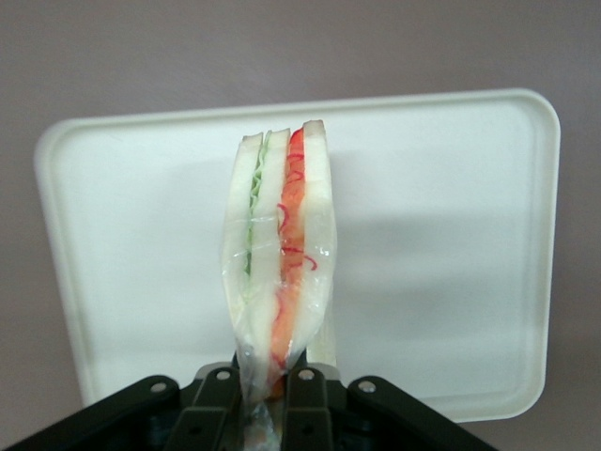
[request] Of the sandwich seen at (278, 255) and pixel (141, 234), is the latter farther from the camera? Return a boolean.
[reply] true
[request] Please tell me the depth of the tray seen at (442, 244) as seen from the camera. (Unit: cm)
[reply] 28.8 cm
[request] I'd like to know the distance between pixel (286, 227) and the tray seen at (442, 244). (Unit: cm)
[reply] 18.2 cm
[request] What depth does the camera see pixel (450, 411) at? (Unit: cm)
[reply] 31.6 cm
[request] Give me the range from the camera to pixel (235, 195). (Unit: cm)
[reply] 16.8 cm
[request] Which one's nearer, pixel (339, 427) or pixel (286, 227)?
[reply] pixel (339, 427)
